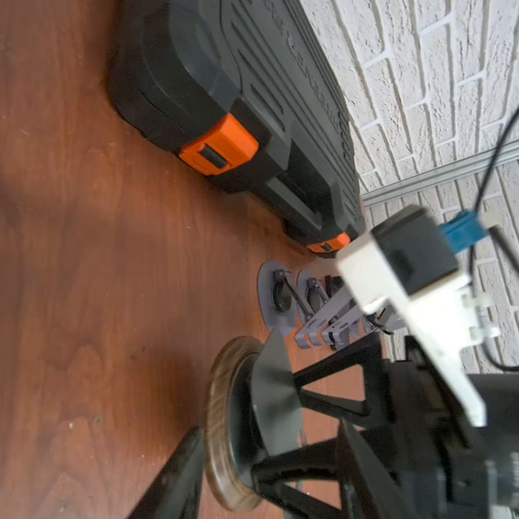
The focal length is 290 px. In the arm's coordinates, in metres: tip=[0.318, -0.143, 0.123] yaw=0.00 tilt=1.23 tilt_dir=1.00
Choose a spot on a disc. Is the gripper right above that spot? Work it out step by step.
Disc: at (226, 415)
Where the gripper would land: (90, 427)
Error right in the picture ≈ 0.042 m
Error up in the picture ≈ 0.005 m
Picture right, in the arm's axes = (cos(yaw), sin(yaw)) = (cos(0.00), sin(0.00)) = (1.000, 0.000)
Picture up, in the arm's axes = (-sin(yaw), cos(yaw)) = (0.000, 1.000)
Move = error right × picture right + error up × picture up = 0.042 × (1.000, 0.000) + 0.005 × (0.000, 1.000) = (0.042, 0.005) m
New position = tip + move = (0.318, -0.143) + (0.042, 0.005) = (0.360, -0.138) m
Distance to move = √(0.042² + 0.005²) = 0.042 m
Lined up (within 0.02 m)? 0.042 ≥ 0.02, so no
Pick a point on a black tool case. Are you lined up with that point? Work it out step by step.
Black tool case: at (223, 83)
Where the gripper would land: (90, 427)
Error right in the picture ≈ -0.009 m (as if seen from straight overhead; perspective puts the point's pixel right of the landing spot)
Error up in the picture ≈ 0.181 m
Picture right, in the arm's axes = (cos(yaw), sin(yaw)) = (cos(0.00), sin(0.00)) = (1.000, 0.000)
Picture up, in the arm's axes = (-sin(yaw), cos(yaw)) = (0.000, 1.000)
Move = error right × picture right + error up × picture up = -0.009 × (1.000, 0.000) + 0.181 × (0.000, 1.000) = (-0.009, 0.181) m
New position = tip + move = (0.318, -0.143) + (-0.009, 0.181) = (0.309, 0.038) m
Distance to move = √((-0.009)² + 0.181²) = 0.181 m
Lined up (within 0.02 m)? 0.181 ≥ 0.02, so no
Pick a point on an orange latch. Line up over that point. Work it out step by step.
Orange latch: at (226, 146)
Where the gripper would land: (90, 427)
Error right in the picture ≈ 0.024 m
Error up in the picture ≈ 0.175 m
Picture right, in the arm's axes = (cos(yaw), sin(yaw)) = (cos(0.00), sin(0.00)) = (1.000, 0.000)
Picture up, in the arm's axes = (-sin(yaw), cos(yaw)) = (0.000, 1.000)
Move = error right × picture right + error up × picture up = 0.024 × (1.000, 0.000) + 0.175 × (0.000, 1.000) = (0.024, 0.175) m
New position = tip + move = (0.318, -0.143) + (0.024, 0.175) = (0.342, 0.032) m
Distance to move = √(0.024² + 0.175²) = 0.177 m
Lined up before moving (within 0.02 m)? 0.177 ≥ 0.02, so no
